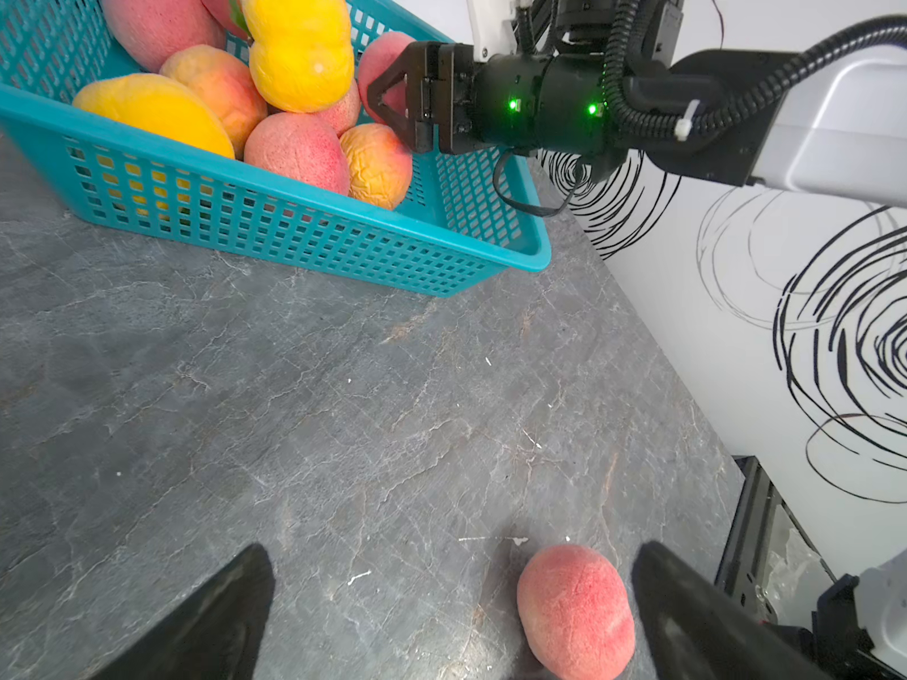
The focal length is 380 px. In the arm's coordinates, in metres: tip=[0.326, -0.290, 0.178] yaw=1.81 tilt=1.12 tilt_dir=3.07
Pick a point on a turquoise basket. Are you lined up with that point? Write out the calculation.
Turquoise basket: at (264, 228)
Going straight down, the gripper lands at: (293, 584)
Offset right in the picture: about -0.070 m
Offset up in the picture: about 0.186 m
Picture right, in the arm's axes = (cos(yaw), sin(yaw)) = (cos(1.81), sin(1.81)) = (-0.237, 0.972)
Picture up, in the arm's axes = (-sin(yaw), cos(yaw)) = (-0.972, -0.237)
Move = offset right * picture right + offset up * picture up = -0.070 * (-0.237, 0.972) + 0.186 * (-0.972, -0.237) = (-0.164, -0.112) m
New position = tip + move = (0.326, -0.290) + (-0.164, -0.112) = (0.162, -0.402) m
Distance to move = sqrt((-0.164)^2 + (-0.112)^2) = 0.199 m
Lined up (within 0.02 m)? 0.199 >= 0.02, so no
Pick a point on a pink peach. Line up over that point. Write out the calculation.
Pink peach: at (383, 59)
Going straight down, the gripper lands at: (293, 584)
Offset right in the picture: about -0.026 m (as if seen from straight overhead; perspective puts the point's pixel right of the landing spot)
Offset up in the picture: about 0.350 m
Picture right, in the arm's axes = (cos(yaw), sin(yaw)) = (cos(1.81), sin(1.81)) = (-0.237, 0.972)
Picture up, in the arm's axes = (-sin(yaw), cos(yaw)) = (-0.972, -0.237)
Move = offset right * picture right + offset up * picture up = -0.026 * (-0.237, 0.972) + 0.350 * (-0.972, -0.237) = (-0.334, -0.108) m
New position = tip + move = (0.326, -0.290) + (-0.334, -0.108) = (-0.008, -0.398) m
Distance to move = sqrt((-0.334)^2 + (-0.108)^2) = 0.351 m
Lined up before the move (within 0.02 m)? 0.351 >= 0.02, so no
